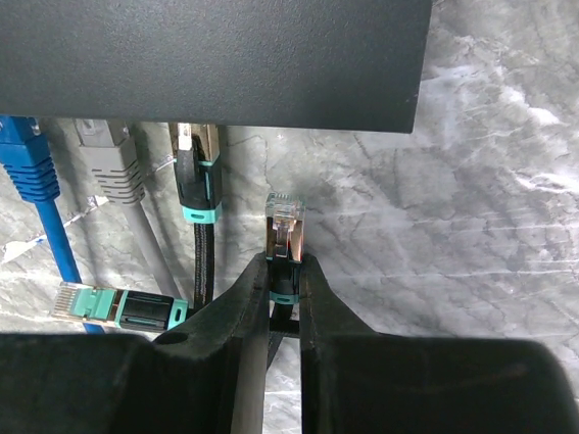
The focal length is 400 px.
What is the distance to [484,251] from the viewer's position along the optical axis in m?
0.135

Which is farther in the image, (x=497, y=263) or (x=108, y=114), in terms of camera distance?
(x=497, y=263)

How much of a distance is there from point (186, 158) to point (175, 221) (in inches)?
1.77

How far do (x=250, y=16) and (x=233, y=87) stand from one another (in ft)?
0.051

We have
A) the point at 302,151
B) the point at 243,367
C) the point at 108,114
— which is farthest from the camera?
the point at 302,151

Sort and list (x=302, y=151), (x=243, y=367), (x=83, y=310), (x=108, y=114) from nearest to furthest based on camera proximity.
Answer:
(x=243, y=367)
(x=108, y=114)
(x=302, y=151)
(x=83, y=310)

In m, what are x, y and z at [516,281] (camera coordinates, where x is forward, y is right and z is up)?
(0.140, 0.081, -0.023)

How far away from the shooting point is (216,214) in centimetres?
12.8

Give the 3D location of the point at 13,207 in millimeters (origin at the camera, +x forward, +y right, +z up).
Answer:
(159, -108, 4)

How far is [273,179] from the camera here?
5.21 inches

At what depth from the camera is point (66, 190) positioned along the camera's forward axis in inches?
5.90

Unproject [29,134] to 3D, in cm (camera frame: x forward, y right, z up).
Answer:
(12.2, -7.9, 2.5)

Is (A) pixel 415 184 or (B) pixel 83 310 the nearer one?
(A) pixel 415 184

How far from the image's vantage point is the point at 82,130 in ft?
0.370

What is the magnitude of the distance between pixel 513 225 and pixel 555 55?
0.172 feet

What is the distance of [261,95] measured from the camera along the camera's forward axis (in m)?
0.091

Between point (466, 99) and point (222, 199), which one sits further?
point (222, 199)

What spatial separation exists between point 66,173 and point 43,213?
17 millimetres

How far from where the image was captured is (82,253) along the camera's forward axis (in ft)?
0.549

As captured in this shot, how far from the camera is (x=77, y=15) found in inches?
3.45

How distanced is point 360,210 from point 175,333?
0.077m

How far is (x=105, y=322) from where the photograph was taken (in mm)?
146

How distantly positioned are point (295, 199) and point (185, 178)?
0.037 meters
